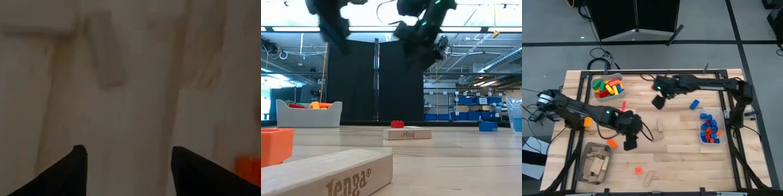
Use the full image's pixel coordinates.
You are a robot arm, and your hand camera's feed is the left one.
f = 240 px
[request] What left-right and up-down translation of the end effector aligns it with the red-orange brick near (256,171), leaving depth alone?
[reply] The offset is 139 millimetres to the right and 80 millimetres down.
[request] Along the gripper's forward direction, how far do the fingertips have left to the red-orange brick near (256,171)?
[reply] 116 millimetres.
